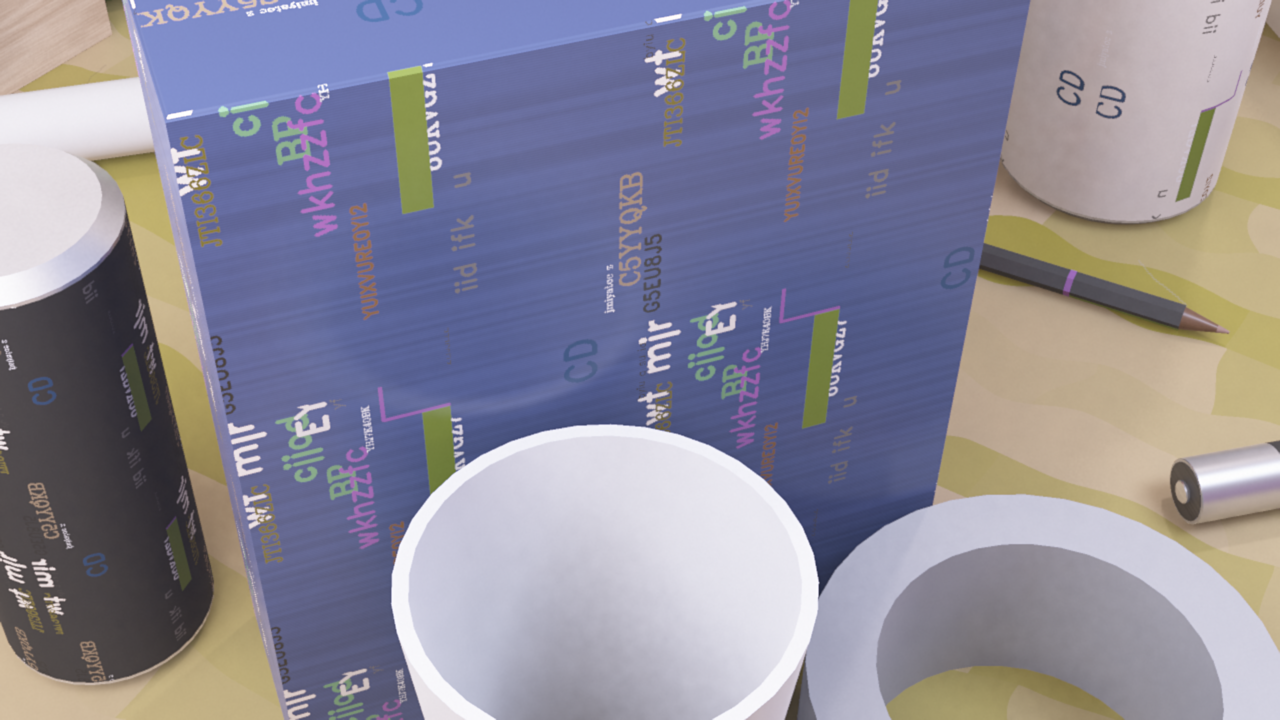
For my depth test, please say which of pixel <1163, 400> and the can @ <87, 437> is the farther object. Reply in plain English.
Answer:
Seen from the camera, of pixel <1163, 400> and the can @ <87, 437> the further one is pixel <1163, 400>.
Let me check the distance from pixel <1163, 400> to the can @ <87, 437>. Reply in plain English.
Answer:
The distance separating pixel <1163, 400> and the can @ <87, 437> is roughly 31 centimeters.
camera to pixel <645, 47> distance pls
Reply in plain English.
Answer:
From the viewpoint of this photo, pixel <645, 47> is 31 centimeters away.
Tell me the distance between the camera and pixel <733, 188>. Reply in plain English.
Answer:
Pixel <733, 188> lies at roughly 34 centimeters from the camera.
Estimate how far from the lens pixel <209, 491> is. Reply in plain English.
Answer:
Judging by eye, pixel <209, 491> is 50 centimeters from the camera.
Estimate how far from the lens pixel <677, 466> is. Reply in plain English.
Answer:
Measured from the camera, pixel <677, 466> is 36 centimeters away.
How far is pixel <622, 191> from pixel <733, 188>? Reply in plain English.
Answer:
The actual distance between pixel <622, 191> and pixel <733, 188> is close to 2 centimeters.
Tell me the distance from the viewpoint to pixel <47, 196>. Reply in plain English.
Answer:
The scene depth at pixel <47, 196> is 38 centimeters.
